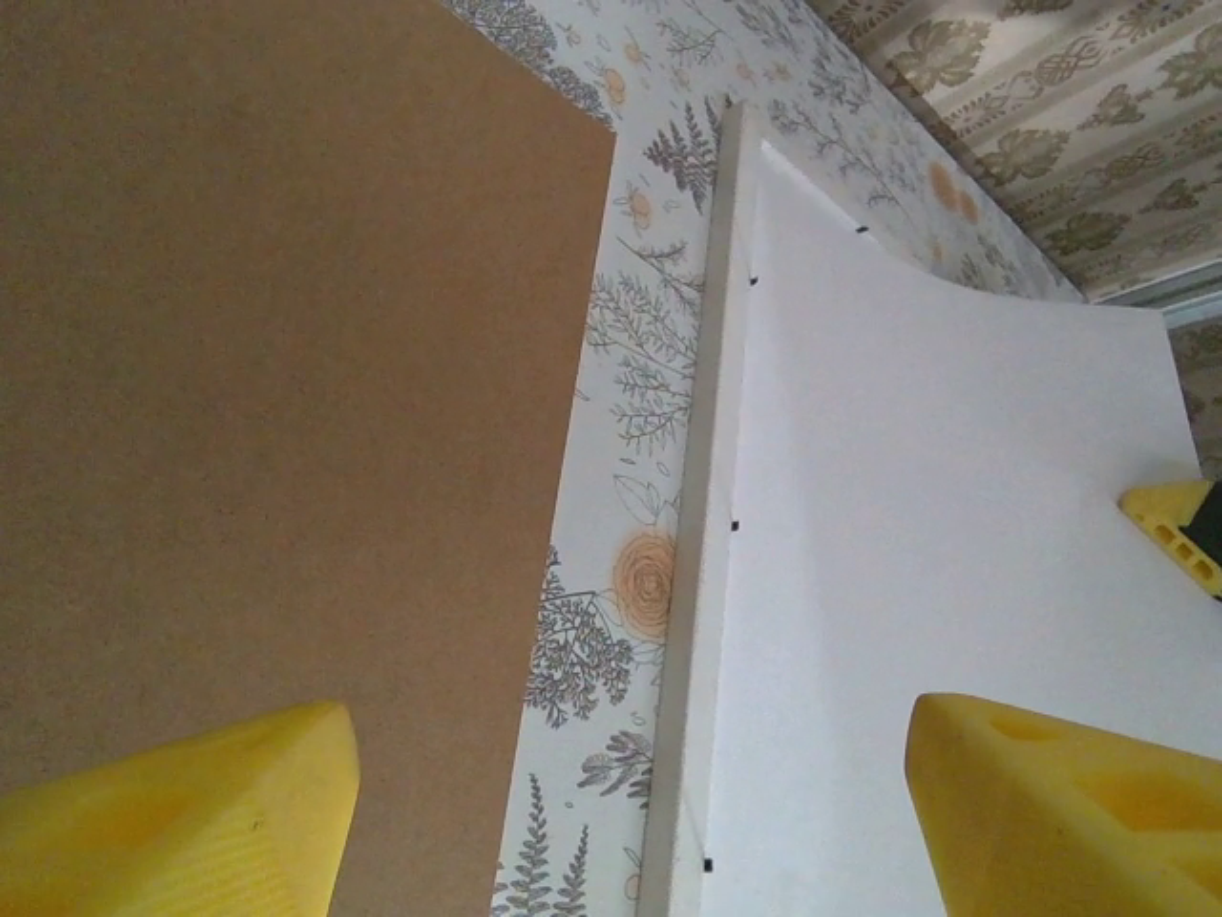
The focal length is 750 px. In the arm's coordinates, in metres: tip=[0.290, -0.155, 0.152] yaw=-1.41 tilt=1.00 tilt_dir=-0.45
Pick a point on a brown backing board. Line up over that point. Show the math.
Brown backing board: at (298, 237)
Where the gripper would land: (280, 715)
Offset right in the image ≈ -0.013 m, ignoring height (the point only appears right of the landing spot because of the viewpoint)
Offset up in the image ≈ 0.136 m
Image right, in the arm's axes = (cos(yaw), sin(yaw)) = (cos(-1.41), sin(-1.41)) = (0.160, -0.987)
Image up, in the arm's axes = (-sin(yaw), cos(yaw)) = (0.987, 0.160)
Move = offset right × image right + offset up × image up = -0.013 × (0.160, -0.987) + 0.136 × (0.987, 0.160) = (0.132, 0.035) m
Goal = tip + move = (0.290, -0.155) + (0.132, 0.035) = (0.422, -0.120) m
Distance to move = √(0.132² + 0.035²) = 0.137 m
Lined up to begin with (within 0.02 m)? 0.137 ≥ 0.02, so no
